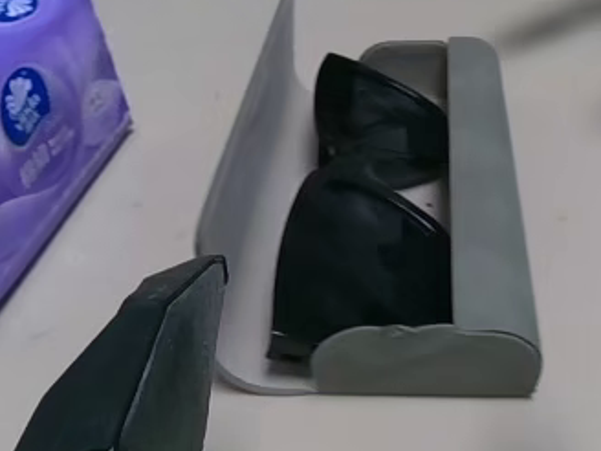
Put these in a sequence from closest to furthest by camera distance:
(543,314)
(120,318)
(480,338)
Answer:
(120,318), (480,338), (543,314)

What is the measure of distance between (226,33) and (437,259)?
0.215 meters

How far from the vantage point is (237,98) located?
0.318m

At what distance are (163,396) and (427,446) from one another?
9.8cm

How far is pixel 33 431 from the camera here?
0.082 m

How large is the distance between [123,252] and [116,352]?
158mm

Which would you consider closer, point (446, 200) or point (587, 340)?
point (587, 340)

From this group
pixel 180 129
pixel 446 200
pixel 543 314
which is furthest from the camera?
pixel 180 129

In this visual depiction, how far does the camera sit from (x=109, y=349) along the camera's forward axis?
0.094m

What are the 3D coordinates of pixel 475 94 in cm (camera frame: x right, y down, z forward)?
(6.1, -4.6, 24.8)

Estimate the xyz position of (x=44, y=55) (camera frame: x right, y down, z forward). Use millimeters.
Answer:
(-83, -56, 248)

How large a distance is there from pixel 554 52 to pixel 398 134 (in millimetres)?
111

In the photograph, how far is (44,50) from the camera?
24.8 cm

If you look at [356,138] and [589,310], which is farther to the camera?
[356,138]

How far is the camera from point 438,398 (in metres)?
0.184

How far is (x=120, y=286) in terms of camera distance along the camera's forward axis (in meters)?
0.235

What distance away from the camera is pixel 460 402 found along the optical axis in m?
0.182

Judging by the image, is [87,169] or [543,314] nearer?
[543,314]

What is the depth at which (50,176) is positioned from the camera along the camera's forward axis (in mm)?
250

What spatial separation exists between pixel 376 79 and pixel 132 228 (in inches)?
4.00

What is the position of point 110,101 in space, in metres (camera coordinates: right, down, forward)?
(-0.071, -0.047, 0.285)

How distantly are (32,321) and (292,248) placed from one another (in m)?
0.086

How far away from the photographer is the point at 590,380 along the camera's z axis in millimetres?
180
